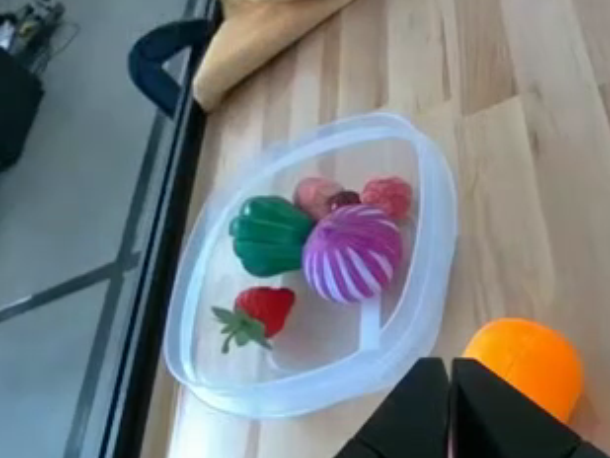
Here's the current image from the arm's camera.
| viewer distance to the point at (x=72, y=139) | 312.7cm. |
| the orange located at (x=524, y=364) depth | 24.5cm. |
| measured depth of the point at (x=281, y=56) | 56.1cm. |
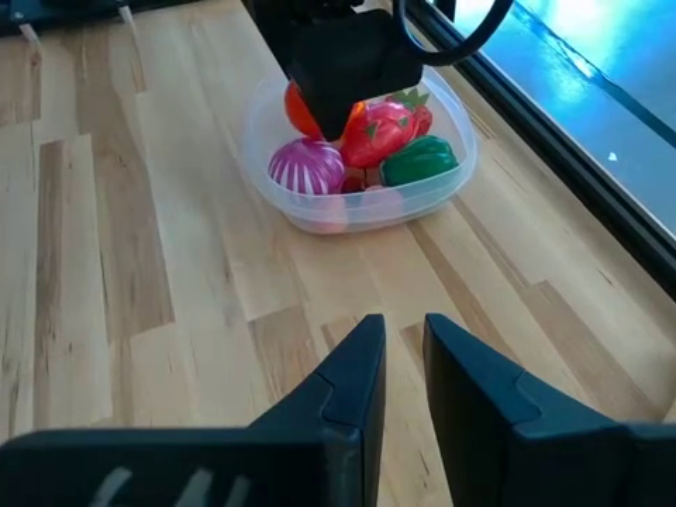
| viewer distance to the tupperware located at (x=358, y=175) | 36.4cm. |
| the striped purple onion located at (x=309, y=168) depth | 34.2cm. |
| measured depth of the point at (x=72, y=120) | 44.9cm. |
